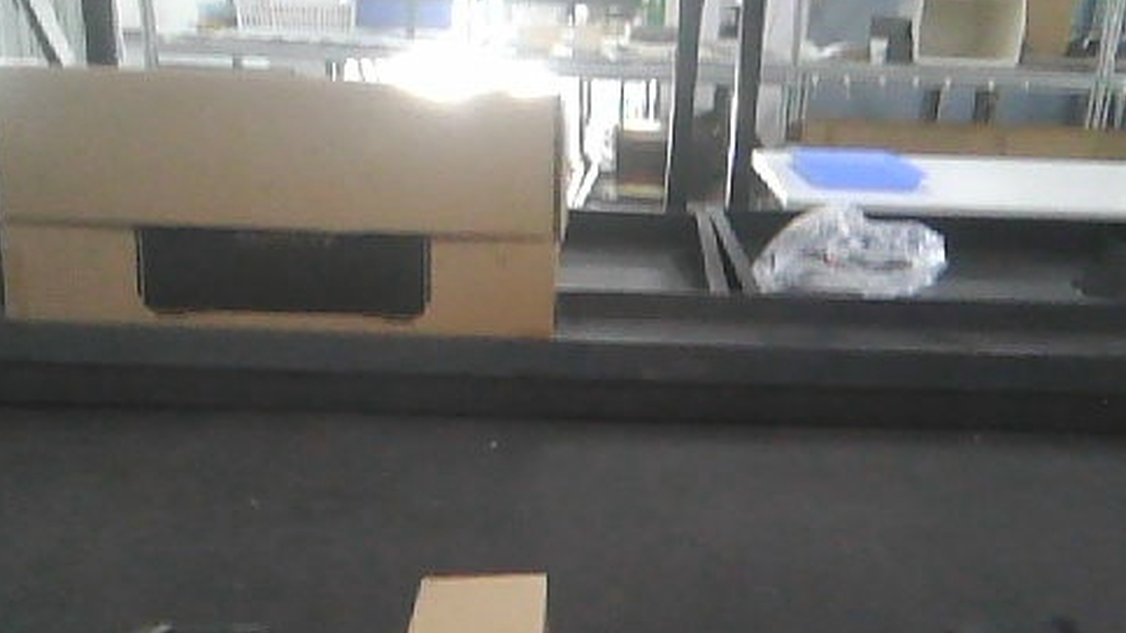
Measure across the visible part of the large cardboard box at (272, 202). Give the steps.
Actual size ≈ 21.8 cm
Edge pixels: (271, 324), (274, 73)
Size in pixels = √((274 − 271)² + (324 − 73)²) = 251 px
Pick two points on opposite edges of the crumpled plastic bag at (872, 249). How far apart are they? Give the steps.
Actual size ≈ 27.2 cm
Edge pixels: (767, 244), (946, 253)
Size in pixels = √((946 − 767)² + (253 − 244)²) = 179 px
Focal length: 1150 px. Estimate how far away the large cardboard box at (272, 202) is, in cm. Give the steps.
Distance from the camera = focal length × actual size / size in pixels = 1150 × 21.8 / 251 = 99.9 cm
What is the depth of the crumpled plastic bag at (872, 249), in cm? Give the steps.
Distance from the camera = focal length × actual size / size in pixels = 1150 × 27.2 / 179 = 174.7 cm
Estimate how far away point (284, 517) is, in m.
0.850
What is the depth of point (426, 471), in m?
0.932
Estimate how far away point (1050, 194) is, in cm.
242.4
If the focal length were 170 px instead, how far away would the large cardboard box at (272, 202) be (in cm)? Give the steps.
Distance from the camera = focal length × actual size / size in pixels = 170 × 21.8 / 251 = 14.8 cm
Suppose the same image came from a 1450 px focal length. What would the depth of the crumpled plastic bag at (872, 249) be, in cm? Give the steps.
Distance from the camera = focal length × actual size / size in pixels = 1450 × 27.2 / 179 = 220.3 cm
